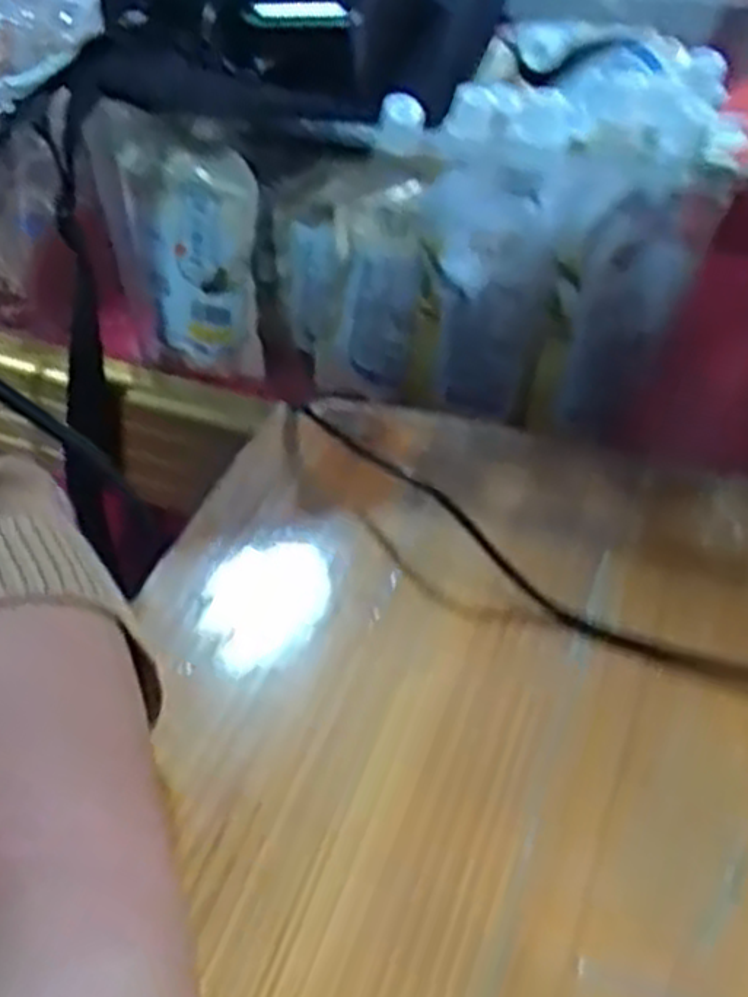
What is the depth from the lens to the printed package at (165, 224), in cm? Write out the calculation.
Edges: (172, 122), (179, 369)
Real size parallel to the image plane ≈ 11.4 cm
Size in the image = sqrt((179 - 172)^2 + (369 - 122)^2) = 247 px
Focal length ≈ 1090 px
Distance = focal length * real size / size in the image = 1090 * 11.4 / 247 = 50.3 cm
